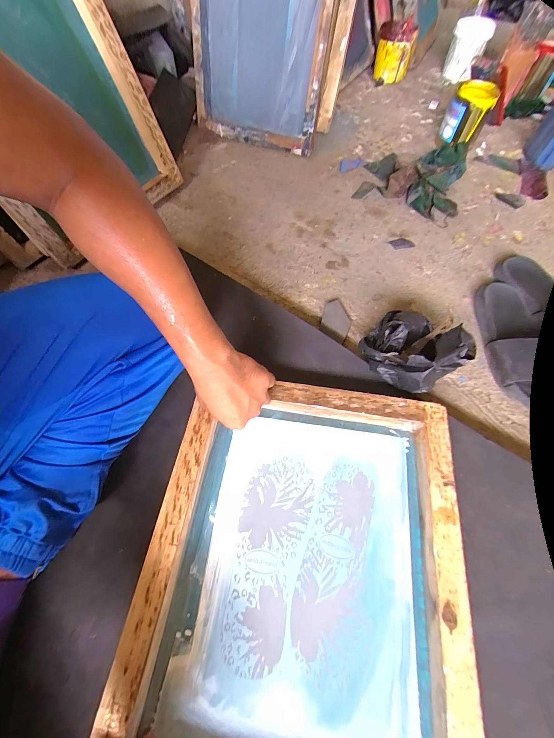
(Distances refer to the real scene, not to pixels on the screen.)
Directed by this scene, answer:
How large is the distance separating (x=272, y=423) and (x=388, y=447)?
18.2cm

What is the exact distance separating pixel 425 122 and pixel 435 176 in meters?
0.310

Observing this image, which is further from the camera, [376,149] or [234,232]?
[376,149]

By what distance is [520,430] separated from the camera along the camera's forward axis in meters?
0.511

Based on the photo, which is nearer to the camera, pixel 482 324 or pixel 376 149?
pixel 482 324

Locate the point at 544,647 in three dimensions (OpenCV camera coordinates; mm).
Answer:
(310, 323, 352)

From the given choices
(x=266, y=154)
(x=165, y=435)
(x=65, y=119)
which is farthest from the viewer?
(x=266, y=154)

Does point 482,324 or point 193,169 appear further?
point 193,169

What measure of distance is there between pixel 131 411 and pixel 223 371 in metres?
0.158

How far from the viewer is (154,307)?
0.329 metres

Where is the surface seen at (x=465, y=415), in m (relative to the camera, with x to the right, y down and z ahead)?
(0.327, 0.081, 0.528)

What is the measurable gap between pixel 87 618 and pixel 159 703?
127 millimetres

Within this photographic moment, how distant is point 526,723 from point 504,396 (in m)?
0.417

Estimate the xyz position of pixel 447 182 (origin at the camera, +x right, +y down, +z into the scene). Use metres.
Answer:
(0.428, -0.467, 0.761)

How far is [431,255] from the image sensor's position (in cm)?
69.4

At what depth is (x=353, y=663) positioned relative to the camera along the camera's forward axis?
345 mm

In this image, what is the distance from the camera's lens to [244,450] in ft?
1.527

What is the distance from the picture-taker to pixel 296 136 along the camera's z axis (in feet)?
2.741

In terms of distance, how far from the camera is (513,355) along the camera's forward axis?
52.5cm

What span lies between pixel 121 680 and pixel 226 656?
108 millimetres

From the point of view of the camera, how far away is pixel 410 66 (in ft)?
3.361

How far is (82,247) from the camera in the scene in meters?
0.301

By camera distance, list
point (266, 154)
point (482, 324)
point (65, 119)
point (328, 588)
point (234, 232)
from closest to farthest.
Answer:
1. point (65, 119)
2. point (328, 588)
3. point (482, 324)
4. point (234, 232)
5. point (266, 154)
